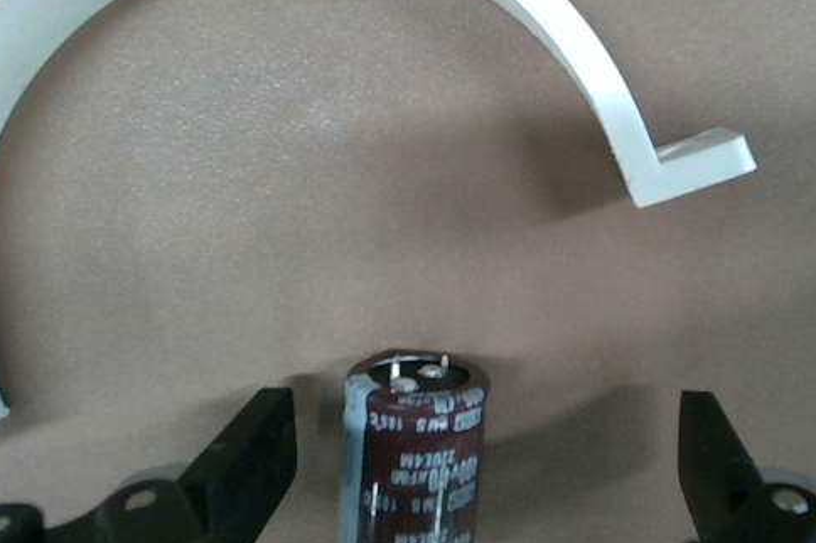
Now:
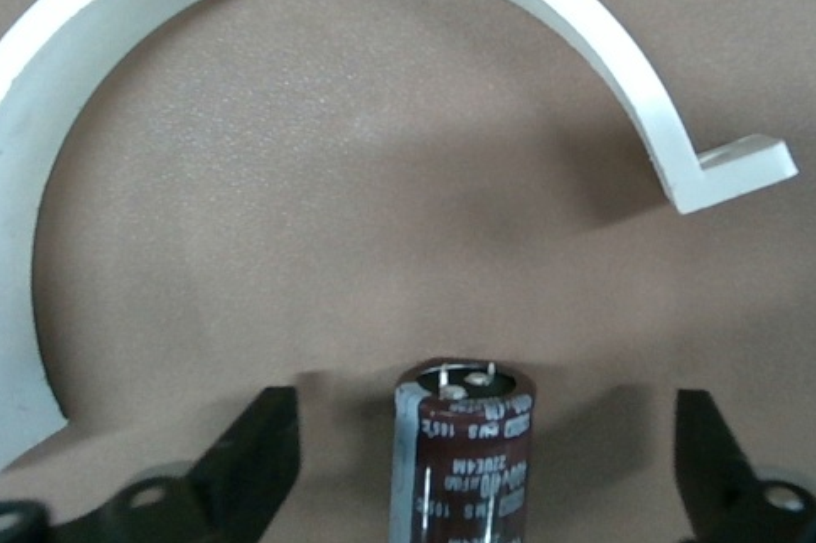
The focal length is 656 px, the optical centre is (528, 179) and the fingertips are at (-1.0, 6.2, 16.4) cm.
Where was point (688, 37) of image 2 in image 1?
[653, 28]
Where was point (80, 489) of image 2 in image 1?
[22, 480]
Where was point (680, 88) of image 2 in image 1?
[642, 80]
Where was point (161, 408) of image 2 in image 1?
[107, 398]
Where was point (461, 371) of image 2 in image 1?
[414, 363]
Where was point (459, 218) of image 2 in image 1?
[416, 208]
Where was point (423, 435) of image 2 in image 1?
[371, 428]
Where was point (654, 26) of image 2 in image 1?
[619, 15]
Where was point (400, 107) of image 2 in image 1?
[357, 93]
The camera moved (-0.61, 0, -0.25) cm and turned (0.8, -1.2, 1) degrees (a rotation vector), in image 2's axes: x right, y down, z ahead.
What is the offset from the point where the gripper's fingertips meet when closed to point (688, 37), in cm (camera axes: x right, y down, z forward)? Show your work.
Same point in image 1: (653, 28)
Lens distortion: small
Corrected for the turn = (653, 28) rotated by (-0.8, 1.2, -1) degrees = (664, 35)
Disparity in x = 664 - 688 = -24 px
Pixels from centre = 664 - 528 = 136 px
Depth = (focal length · move right - pixels from centre · move ahead) / disparity = (656 · (-0.61) - 136 · (-0.25)) / (-24) = (-400.16 - (-34)) / (-24) = -366.16 / (-24) = 15.3 cm
Right of the camera = (x - centre x) · depth / focal length = (688 - 528) · 15.3 / 656 = 3.7 cm
Down from the camera = (y - centre y) · depth / focal length = (37 - 179) · 15.3 / 656 = -3.3 cm
Offset = (right, down, depth) - fingertips = (3.7, -3.3, 15.3) - (-1.0, 6.2, 16.4) = (4.7, -9.5, -1.1) cm
Between the fingers? no
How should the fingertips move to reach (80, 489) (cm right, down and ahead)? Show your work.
Same point in image 1: (22, 480)
Lens distortion: small
Corrected for the turn = (22, 480) rotated by (-0.8, 1.2, -1) degrees = (46, 495)
Disparity in x = 46 - 80 = -34 px
Pixels from centre = 46 - 528 = -482 px
Depth = (focal length · move right - pixels from centre · move ahead) / disparity = (656 · (-0.61) - (-482) · (-0.25)) / (-34) = (-400.16 - 120.5) / (-34) = -520.66 / (-34) = 15.3 cm
Right of the camera ≈ -10.6 cm
Down from the camera ≈ 7.3 cm
Offset = (right, down, depth) - fingertips = (-10.6, 7.3, 15.3) - (-1.0, 6.2, 16.4) = (-9.6, 1.1, -1.1) cm
Between the fingers? no
